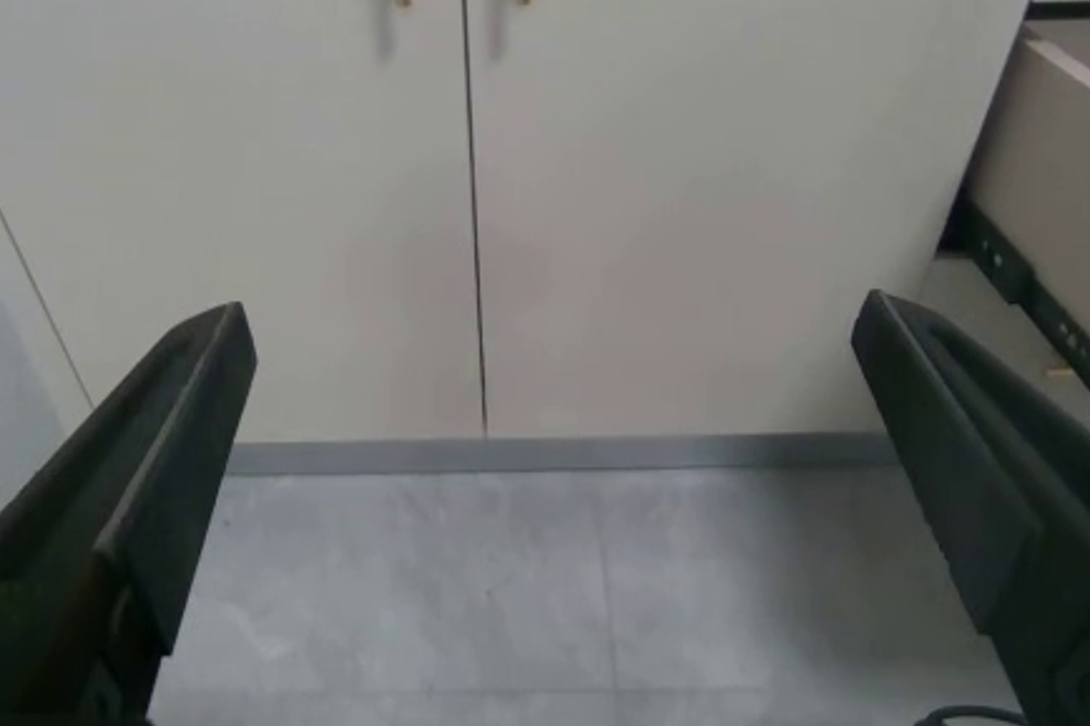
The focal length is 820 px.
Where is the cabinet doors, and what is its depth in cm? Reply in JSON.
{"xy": [701, 126], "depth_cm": 65.9}
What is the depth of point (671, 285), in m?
0.768
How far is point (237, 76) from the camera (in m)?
0.623
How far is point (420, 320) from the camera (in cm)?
79.1
